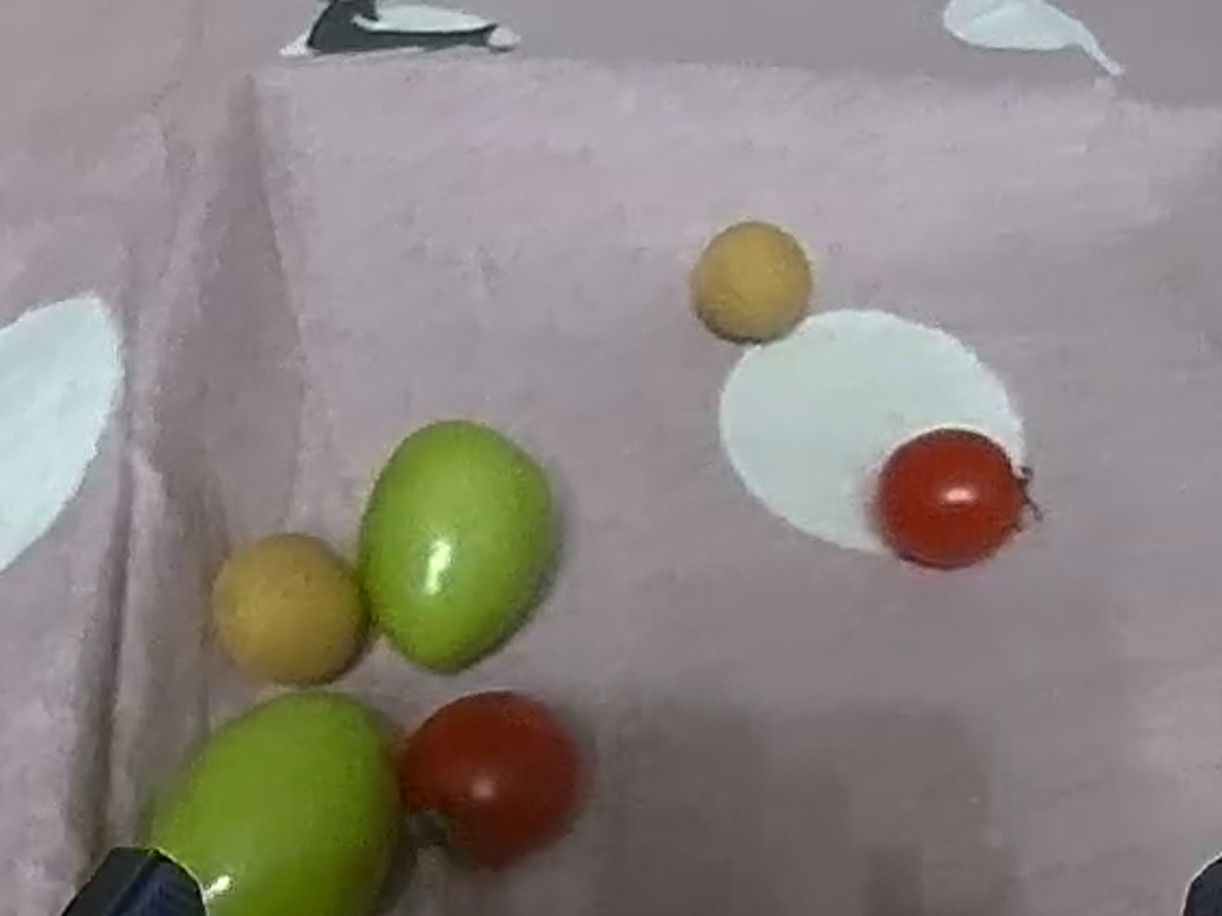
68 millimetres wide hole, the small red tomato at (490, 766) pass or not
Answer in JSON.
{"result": true}

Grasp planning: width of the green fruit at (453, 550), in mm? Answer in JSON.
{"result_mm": 35}

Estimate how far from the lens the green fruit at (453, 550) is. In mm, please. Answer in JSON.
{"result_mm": 226}

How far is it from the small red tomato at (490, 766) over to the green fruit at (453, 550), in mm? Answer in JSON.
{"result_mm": 41}

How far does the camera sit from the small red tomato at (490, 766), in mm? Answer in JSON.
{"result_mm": 204}

